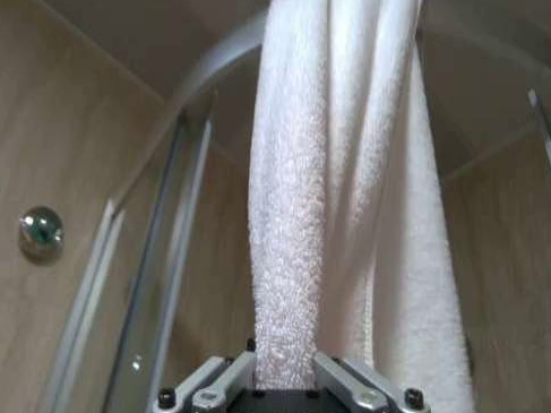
Q: Find the depth of the spot at (15, 148). Round it.
A: About 83 centimetres.
Q: Between the spot at (484, 258) and the spot at (0, 293), which is at greater depth?
A: The spot at (484, 258).
Q: Camera-to-spot at (106, 311) range? Round it.
A: About 82 centimetres.
